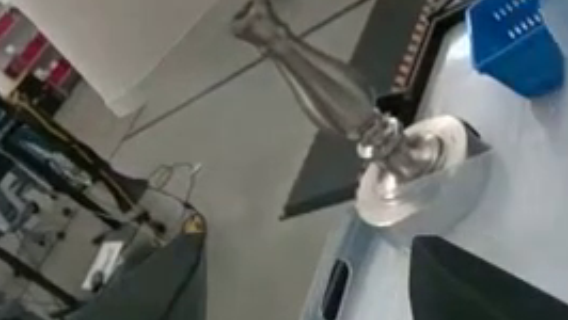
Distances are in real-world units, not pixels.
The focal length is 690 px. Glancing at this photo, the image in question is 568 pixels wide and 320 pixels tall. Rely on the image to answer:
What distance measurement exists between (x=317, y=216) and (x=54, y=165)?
5.879 feet

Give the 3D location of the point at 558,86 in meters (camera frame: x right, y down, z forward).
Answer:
(0.243, -0.066, 0.625)

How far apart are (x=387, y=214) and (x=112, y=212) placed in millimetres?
3463

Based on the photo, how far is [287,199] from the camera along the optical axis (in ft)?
9.734

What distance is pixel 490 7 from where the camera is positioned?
692 millimetres

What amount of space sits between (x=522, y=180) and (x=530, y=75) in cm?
9.9

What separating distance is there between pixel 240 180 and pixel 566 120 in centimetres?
291.1

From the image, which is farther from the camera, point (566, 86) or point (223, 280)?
point (223, 280)

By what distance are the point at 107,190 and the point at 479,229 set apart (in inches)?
139.02

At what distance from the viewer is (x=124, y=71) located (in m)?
0.488

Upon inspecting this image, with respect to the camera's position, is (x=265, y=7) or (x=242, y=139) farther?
(x=242, y=139)

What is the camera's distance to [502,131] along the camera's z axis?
2.111 ft

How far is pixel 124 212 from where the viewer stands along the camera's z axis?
3.915 meters

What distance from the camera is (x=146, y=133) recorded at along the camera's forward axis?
514.0 centimetres

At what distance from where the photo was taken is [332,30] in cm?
376.4

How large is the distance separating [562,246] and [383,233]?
16.8 centimetres

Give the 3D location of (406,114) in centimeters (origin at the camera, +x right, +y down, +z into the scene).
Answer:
(13.6, -5.2, 78.2)

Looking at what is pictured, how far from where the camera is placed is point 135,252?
3.536 meters

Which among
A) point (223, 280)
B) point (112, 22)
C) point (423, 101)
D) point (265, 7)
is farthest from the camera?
point (223, 280)

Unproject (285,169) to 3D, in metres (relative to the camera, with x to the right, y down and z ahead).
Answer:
(0.000, 0.042, 3.174)

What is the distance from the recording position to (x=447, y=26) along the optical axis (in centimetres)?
85.2

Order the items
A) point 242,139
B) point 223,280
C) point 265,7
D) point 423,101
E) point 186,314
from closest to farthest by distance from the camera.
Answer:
point 186,314 < point 265,7 < point 423,101 < point 223,280 < point 242,139

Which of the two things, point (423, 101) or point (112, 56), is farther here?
point (423, 101)
